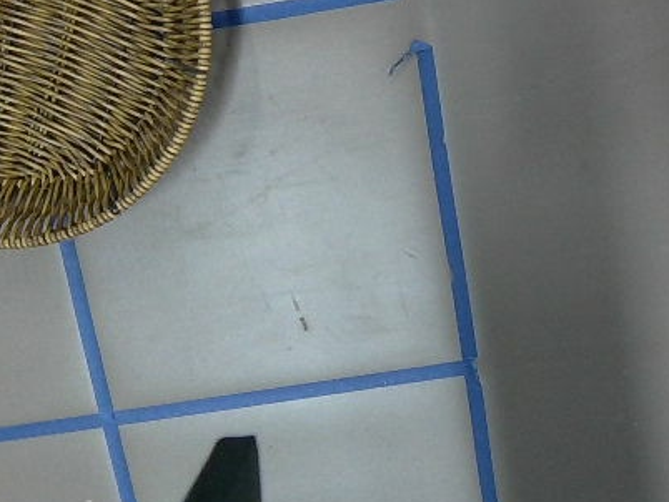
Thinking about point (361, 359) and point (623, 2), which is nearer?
point (623, 2)

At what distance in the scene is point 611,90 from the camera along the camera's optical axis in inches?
17.21

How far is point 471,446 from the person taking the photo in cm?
50.2

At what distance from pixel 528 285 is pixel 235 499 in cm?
36.4

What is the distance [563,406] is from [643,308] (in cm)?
8.1

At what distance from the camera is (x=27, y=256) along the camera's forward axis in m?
0.500

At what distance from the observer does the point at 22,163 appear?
47.8 centimetres

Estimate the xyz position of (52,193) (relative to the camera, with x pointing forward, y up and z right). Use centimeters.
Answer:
(47.3, 3.4, -16.3)

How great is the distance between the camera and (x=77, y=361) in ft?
1.691

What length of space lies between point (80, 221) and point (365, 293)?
16.9cm

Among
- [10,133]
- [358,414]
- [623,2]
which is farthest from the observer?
[358,414]

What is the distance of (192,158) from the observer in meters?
0.475

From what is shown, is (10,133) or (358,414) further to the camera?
(358,414)

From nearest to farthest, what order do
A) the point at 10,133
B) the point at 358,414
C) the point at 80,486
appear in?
the point at 10,133, the point at 358,414, the point at 80,486

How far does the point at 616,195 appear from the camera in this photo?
17.82 inches

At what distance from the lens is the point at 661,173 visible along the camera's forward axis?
0.446m

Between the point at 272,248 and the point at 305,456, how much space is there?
0.457ft

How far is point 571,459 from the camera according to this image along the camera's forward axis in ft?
1.633

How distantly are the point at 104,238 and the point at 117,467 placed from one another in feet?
0.505

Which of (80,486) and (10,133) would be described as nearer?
(10,133)

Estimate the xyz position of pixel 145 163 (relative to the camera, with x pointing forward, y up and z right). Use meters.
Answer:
(0.451, 0.050, -0.105)

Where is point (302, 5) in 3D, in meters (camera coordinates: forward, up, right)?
(0.445, 0.141, -0.019)

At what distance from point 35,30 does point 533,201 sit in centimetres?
30.4
